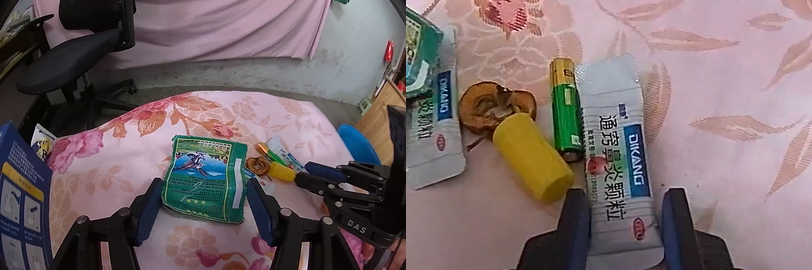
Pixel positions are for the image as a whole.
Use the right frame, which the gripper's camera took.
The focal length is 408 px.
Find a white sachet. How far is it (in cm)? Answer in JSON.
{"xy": [620, 172], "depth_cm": 13.1}
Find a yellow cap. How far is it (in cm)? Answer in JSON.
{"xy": [532, 155], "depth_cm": 13.1}
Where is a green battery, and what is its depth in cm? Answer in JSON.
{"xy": [565, 109], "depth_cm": 14.7}
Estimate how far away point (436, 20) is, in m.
0.19
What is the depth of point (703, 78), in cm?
15.4
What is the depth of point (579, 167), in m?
0.14
